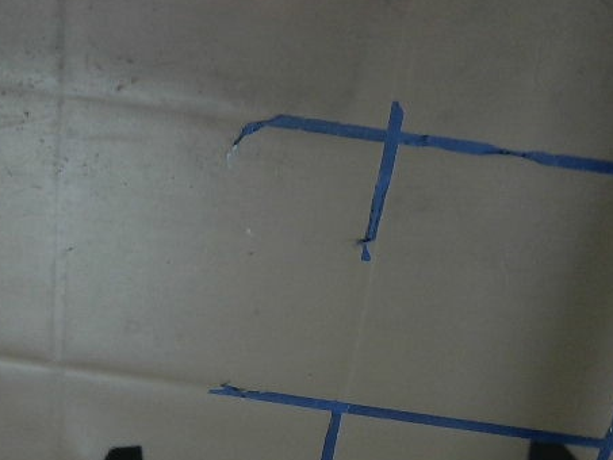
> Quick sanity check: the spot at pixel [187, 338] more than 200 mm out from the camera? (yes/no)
yes
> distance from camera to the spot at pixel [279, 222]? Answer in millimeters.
498 mm
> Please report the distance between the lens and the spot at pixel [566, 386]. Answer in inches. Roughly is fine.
21 in
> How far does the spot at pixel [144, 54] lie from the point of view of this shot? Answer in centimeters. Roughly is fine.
46 cm
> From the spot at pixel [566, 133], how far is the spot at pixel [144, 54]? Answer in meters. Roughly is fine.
0.32 m
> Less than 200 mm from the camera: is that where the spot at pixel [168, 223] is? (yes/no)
no
